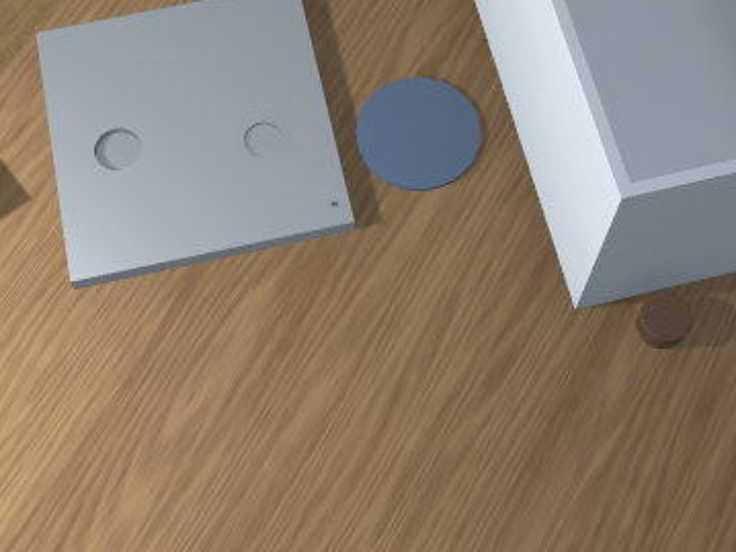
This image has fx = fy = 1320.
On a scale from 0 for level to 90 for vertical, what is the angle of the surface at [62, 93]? 0°
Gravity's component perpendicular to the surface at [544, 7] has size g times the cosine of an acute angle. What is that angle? 88°
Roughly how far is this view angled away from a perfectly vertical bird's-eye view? 20°
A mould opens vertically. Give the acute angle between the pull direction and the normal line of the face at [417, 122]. 0°
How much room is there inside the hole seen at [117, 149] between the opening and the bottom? 0.8 cm
